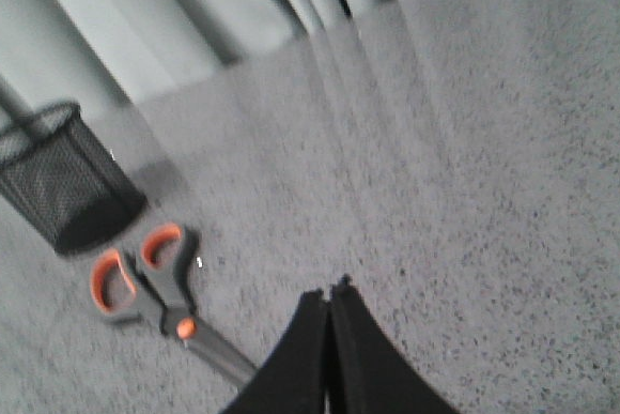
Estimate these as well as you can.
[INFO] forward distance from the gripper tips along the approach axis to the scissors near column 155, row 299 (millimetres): 184
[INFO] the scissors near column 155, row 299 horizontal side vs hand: left
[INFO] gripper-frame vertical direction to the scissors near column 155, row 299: down
